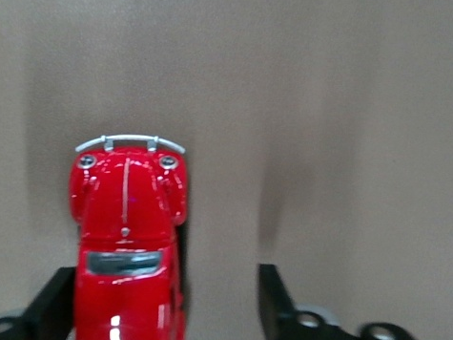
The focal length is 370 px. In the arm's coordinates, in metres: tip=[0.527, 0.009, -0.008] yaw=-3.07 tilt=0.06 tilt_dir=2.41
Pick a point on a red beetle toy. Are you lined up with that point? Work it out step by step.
Red beetle toy: pixel (128, 249)
Spot straight below the gripper: (169, 278)
Offset right in the image ~ -0.013 m
Offset up in the image ~ 0.026 m
Image right, in the arm's axes = (cos(yaw), sin(yaw)) = (cos(-3.07), sin(-3.07)) = (-0.997, -0.072)
Image up, in the arm's axes = (-sin(yaw), cos(yaw)) = (0.072, -0.997)
Move = offset right * image right + offset up * image up = -0.013 * (-0.997, -0.072) + 0.026 * (0.072, -0.997) = (0.015, -0.025) m
Goal = tip + move = (0.527, 0.009) + (0.015, -0.025) = (0.542, -0.016) m
Distance to move = sqrt(0.015**2 + (-0.025)**2) = 0.029 m
Lined up (within 0.02 m)? 0.029 >= 0.02, so no
